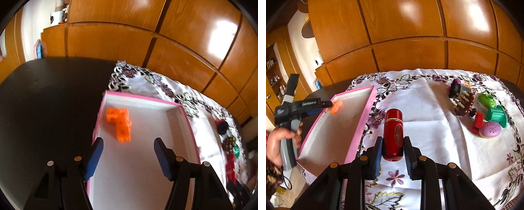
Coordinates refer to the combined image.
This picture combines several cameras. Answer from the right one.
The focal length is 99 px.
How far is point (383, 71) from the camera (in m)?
0.530
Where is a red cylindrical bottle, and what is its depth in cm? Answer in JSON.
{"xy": [393, 129], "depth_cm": 11.8}
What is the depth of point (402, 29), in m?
0.344
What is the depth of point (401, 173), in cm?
13.9
